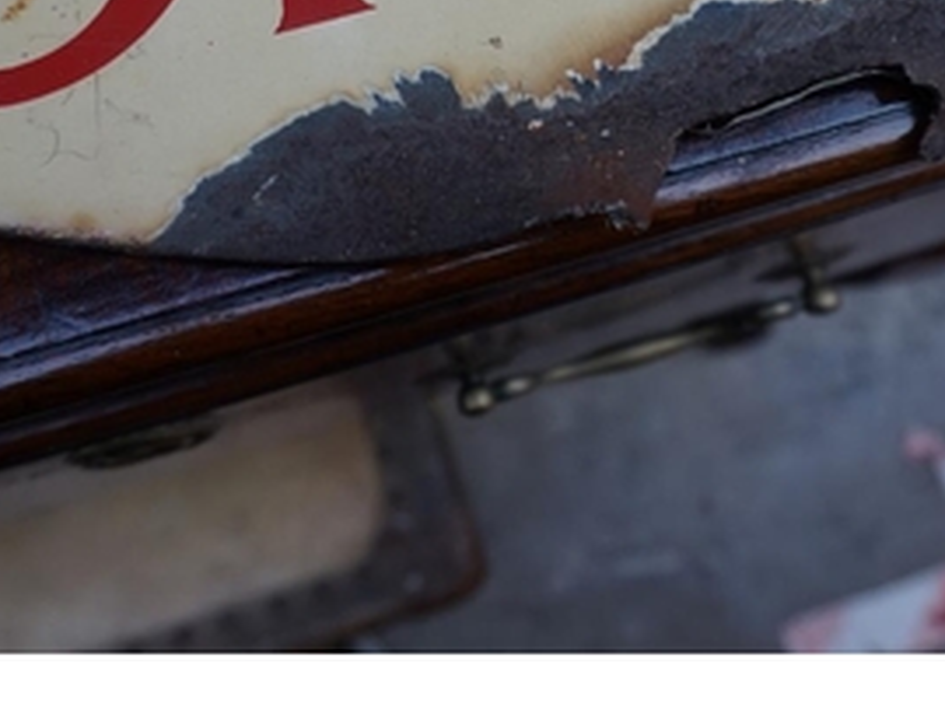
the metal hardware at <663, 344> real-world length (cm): 10
